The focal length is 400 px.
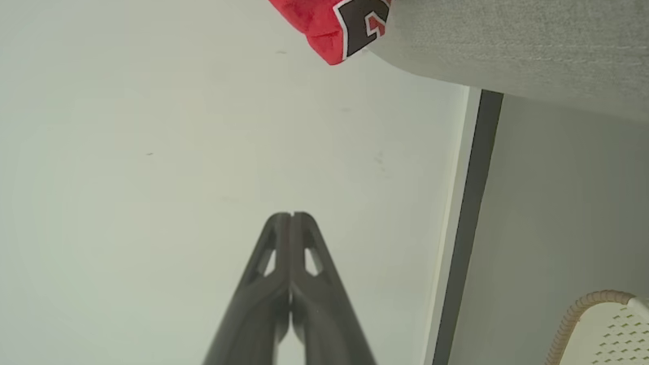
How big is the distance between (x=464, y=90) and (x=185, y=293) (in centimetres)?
61.0

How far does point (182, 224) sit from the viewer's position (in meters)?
0.67

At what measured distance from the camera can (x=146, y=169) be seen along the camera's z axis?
0.62 m

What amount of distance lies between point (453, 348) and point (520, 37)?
2.625 feet

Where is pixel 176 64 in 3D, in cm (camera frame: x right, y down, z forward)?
(-21.6, -17.2, 57.9)

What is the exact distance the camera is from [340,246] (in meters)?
0.73

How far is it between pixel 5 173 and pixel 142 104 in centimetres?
24.4

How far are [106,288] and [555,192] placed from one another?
30.02 inches

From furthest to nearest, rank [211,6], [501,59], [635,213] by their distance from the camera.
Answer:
[211,6]
[635,213]
[501,59]

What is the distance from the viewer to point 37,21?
0.53m

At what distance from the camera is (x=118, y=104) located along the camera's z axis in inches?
22.91

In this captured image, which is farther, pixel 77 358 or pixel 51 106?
pixel 77 358

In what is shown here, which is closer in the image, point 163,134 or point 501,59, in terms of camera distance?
point 501,59

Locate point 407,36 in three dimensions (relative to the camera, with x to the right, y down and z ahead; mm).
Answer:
(65, -116, 326)

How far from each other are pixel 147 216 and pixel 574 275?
664mm

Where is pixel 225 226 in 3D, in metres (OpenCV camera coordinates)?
(-0.174, 0.077, 0.682)

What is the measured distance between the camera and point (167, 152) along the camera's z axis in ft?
2.03

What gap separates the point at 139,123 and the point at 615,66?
0.59 m

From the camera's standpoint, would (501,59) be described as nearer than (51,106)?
Yes

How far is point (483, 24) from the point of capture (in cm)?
23.0

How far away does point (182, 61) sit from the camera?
57.9 cm

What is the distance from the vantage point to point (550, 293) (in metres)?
0.60

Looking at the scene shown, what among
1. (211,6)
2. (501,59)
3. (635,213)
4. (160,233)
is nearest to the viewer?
(501,59)
